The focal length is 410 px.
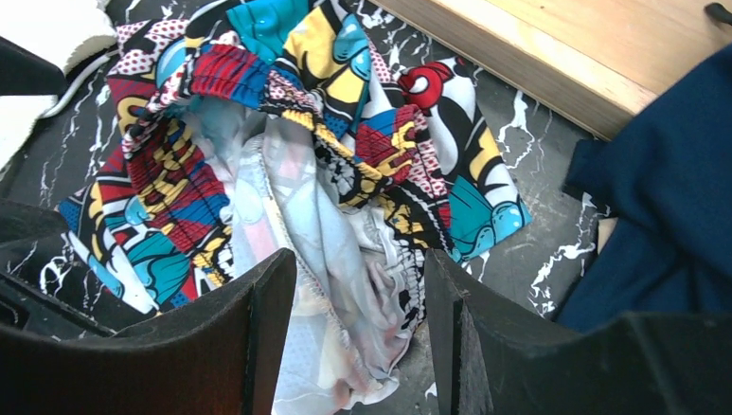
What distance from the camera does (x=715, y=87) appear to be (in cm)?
19.9

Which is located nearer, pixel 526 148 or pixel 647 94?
pixel 647 94

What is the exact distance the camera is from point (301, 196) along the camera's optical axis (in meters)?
0.214

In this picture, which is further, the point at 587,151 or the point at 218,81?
the point at 587,151

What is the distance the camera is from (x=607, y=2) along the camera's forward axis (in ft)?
0.895

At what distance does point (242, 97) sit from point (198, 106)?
0.078m

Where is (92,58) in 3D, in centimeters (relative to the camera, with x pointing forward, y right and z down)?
(38.4, -25.3, -13.8)

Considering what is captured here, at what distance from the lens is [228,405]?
0.081 m

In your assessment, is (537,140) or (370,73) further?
(537,140)

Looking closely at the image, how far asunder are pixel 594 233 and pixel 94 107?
428 millimetres

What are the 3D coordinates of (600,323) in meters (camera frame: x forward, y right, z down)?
(0.238, 0.140, 0.069)

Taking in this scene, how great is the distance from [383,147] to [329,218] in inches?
2.14

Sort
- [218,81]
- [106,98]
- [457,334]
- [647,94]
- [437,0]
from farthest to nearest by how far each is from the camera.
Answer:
1. [106,98]
2. [437,0]
3. [647,94]
4. [218,81]
5. [457,334]

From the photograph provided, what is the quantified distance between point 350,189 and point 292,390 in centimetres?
11.7

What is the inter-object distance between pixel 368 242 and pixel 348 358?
0.209 ft

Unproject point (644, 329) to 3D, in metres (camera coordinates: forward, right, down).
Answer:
(0.032, 0.023, 0.010)

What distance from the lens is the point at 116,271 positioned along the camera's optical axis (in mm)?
319

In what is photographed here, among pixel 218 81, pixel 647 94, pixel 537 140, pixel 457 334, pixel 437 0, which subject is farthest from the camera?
pixel 537 140

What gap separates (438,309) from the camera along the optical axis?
11.0 centimetres

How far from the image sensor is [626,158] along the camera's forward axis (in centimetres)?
22.8

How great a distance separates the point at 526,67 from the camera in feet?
0.830

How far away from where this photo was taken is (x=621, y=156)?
0.229 m

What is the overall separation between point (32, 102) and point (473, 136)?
0.394m
